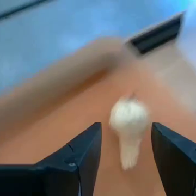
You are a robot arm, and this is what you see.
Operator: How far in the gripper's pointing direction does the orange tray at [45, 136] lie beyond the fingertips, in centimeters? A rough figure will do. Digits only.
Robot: 7
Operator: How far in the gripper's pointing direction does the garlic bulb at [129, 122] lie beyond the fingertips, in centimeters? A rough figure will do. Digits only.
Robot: 6
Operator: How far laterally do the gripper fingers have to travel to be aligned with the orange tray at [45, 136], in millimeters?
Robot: 84 to the left
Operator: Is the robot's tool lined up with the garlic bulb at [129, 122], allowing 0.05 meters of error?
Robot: Yes.
